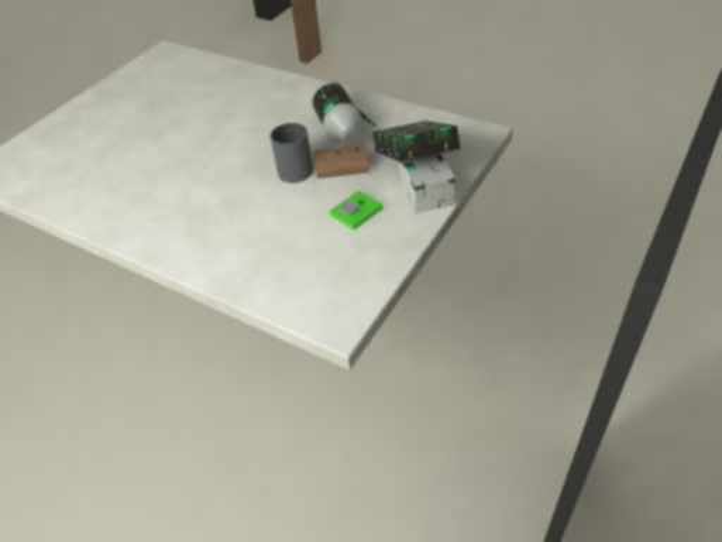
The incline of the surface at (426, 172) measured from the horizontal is 0 deg.
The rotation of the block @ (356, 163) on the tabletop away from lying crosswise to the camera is 6 deg.
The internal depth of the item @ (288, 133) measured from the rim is 7 cm.
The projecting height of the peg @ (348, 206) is 1 cm.
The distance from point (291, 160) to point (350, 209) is 14 cm.
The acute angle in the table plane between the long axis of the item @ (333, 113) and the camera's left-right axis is 72 deg.
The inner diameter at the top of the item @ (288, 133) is 6 cm.
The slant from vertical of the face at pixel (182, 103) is 90 deg.
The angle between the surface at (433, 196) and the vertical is 0 deg.
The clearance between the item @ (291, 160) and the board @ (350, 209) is 10 cm.
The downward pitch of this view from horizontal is 46 deg.
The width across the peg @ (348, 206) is 3 cm.
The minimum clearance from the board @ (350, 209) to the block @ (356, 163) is 5 cm.
